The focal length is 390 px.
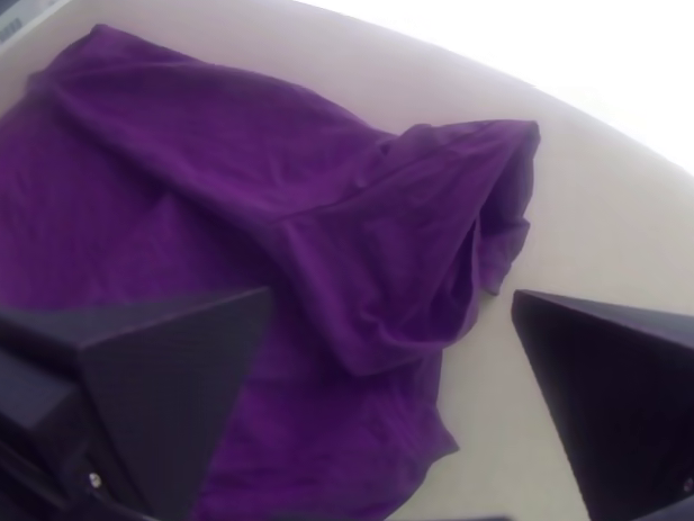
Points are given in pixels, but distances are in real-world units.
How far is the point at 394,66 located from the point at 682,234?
0.348 metres

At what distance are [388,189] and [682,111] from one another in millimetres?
472

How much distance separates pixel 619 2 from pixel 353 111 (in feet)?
1.201

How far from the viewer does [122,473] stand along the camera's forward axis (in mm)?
52

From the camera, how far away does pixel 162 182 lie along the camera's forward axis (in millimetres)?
272

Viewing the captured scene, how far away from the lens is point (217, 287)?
0.249 m

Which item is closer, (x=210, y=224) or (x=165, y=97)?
(x=210, y=224)

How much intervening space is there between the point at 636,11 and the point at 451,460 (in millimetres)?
515

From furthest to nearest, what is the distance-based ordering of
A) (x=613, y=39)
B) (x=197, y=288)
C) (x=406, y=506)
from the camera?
1. (x=613, y=39)
2. (x=197, y=288)
3. (x=406, y=506)

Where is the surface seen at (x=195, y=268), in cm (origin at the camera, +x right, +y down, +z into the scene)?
(-10.4, 0.8, 25.1)

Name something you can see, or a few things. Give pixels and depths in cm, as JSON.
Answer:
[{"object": "shirt", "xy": [395, 246], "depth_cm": 21.7}]

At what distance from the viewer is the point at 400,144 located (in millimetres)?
244

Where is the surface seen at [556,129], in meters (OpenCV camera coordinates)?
(0.208, -0.126, 0.328)

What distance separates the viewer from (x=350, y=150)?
0.274 meters

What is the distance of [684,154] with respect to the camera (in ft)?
1.283

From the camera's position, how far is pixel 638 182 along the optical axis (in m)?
0.300

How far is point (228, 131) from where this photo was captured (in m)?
0.296

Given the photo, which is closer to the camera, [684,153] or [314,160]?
[314,160]
